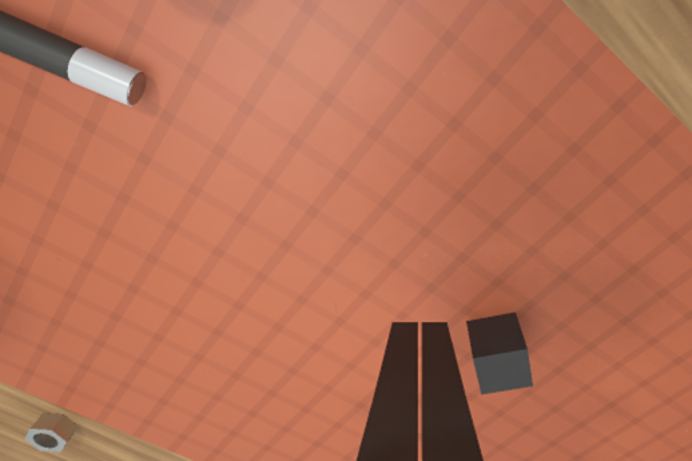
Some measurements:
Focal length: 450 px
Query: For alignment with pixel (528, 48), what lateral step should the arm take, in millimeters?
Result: Right by 30 mm
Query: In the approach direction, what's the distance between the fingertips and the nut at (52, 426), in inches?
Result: 1.9 in
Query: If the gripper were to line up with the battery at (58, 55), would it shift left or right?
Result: Left
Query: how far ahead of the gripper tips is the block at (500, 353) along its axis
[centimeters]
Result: 3.8 cm
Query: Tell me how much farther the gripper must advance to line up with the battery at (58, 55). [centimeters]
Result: 4.0 cm
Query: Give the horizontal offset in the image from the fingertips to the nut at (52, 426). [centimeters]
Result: Left by 16.4 cm
